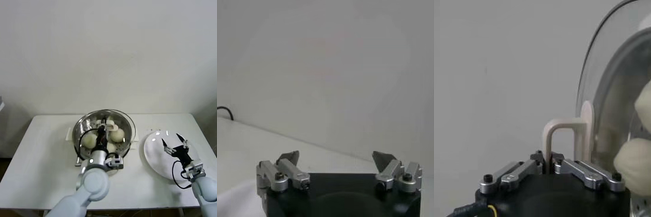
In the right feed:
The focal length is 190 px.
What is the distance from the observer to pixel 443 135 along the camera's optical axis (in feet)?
1.737

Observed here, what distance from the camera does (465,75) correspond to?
20.74 inches

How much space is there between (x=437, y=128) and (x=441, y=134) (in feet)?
0.062

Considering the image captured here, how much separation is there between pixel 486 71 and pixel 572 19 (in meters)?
0.275

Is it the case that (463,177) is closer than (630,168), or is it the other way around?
(630,168)

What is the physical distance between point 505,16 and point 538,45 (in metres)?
0.117

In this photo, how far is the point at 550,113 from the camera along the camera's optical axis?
20.99 inches

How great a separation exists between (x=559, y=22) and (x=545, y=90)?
0.186m

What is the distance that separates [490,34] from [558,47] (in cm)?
18.8

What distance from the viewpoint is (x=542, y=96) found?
0.531m

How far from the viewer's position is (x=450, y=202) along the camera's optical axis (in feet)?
1.743

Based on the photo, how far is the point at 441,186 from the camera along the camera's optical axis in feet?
1.742

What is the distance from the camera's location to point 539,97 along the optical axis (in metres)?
0.531

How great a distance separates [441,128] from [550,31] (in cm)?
40.3

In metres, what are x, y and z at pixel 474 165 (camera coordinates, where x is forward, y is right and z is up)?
(0.531, -0.190, -0.158)

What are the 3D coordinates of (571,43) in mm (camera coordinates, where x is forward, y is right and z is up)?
(530, 79, 177)

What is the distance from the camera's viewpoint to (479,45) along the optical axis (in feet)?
1.721

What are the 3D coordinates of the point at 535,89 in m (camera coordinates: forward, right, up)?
(0.530, -0.021, 0.050)

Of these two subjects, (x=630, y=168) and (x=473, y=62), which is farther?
(x=473, y=62)

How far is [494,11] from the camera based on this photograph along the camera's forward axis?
20.41 inches

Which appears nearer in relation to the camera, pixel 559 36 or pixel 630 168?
pixel 630 168
